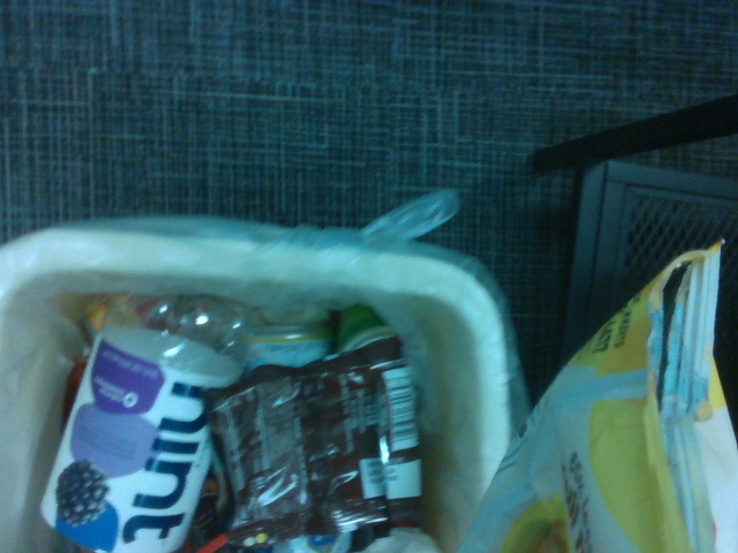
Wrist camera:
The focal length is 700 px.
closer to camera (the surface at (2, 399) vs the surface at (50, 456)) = surface at (2, 399)
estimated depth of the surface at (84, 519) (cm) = 32.1
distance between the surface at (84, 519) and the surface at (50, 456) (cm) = 5.1
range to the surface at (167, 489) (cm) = 33.0
